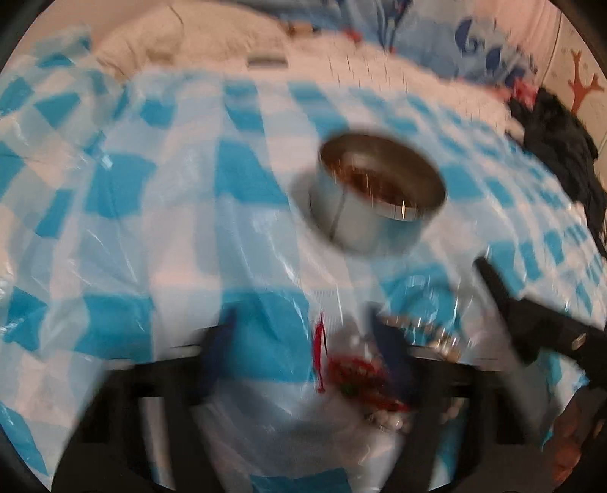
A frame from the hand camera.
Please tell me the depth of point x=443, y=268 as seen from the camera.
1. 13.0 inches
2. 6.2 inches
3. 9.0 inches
2.
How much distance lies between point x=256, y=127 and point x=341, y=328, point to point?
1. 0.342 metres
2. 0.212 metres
2.
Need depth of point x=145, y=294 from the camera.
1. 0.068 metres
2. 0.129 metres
2.
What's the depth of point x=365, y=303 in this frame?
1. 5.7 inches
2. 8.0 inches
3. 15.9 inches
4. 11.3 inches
1.
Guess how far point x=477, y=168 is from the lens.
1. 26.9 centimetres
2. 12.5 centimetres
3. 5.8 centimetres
1.
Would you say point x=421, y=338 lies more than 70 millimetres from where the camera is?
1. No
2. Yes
2.
